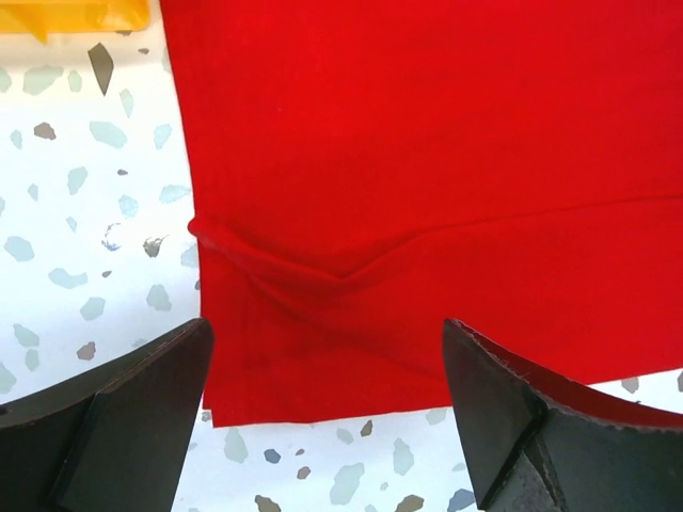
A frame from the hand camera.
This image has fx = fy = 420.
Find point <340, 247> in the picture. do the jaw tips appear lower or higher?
Lower.

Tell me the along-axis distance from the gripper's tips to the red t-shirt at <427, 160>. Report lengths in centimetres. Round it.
12 cm.

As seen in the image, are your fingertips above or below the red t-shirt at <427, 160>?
Below.

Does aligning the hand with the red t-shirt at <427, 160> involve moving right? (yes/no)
Yes.

